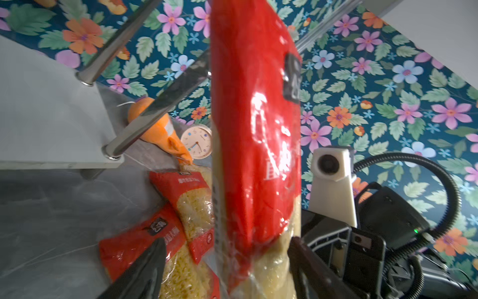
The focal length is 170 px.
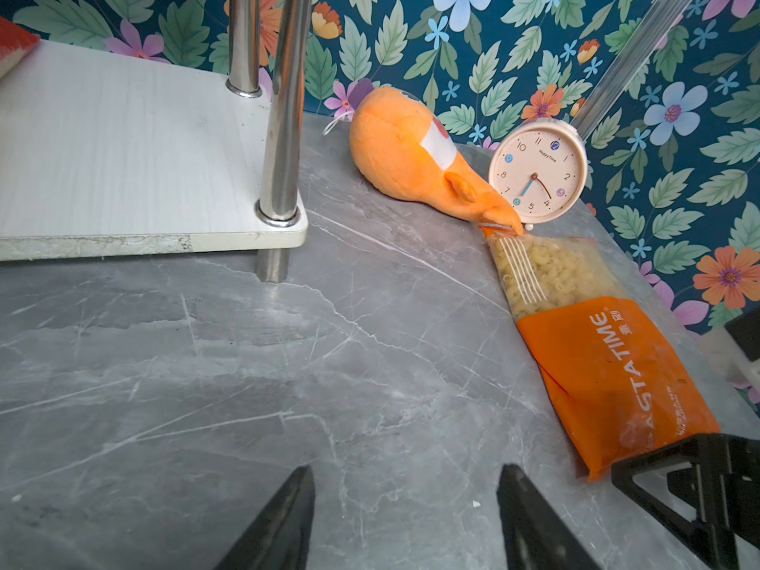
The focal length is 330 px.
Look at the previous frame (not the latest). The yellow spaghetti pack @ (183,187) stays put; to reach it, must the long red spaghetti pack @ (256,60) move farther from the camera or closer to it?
Farther.

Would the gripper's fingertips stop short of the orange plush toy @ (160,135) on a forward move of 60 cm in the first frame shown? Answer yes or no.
No.

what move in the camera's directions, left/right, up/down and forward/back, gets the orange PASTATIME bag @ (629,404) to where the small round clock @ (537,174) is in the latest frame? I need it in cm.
Left by 2.0 cm, then up by 24.4 cm, then forward by 15.5 cm.

